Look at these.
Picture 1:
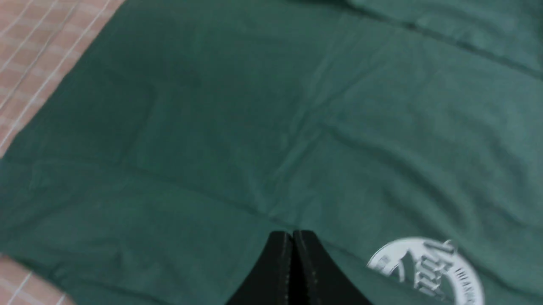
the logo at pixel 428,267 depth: 288 mm
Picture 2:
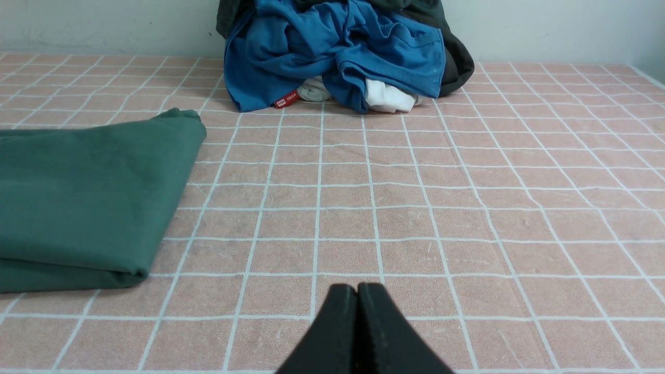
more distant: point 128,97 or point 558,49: Point 558,49
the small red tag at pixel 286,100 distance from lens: 588 mm
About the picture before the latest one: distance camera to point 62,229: 382 mm
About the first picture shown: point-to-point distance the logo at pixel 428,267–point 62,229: 339 mm
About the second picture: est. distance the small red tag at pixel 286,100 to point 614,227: 384 mm
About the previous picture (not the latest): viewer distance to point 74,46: 503 mm
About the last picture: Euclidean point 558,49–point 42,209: 728 mm
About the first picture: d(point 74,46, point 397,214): 453 mm
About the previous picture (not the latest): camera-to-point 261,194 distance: 346 mm
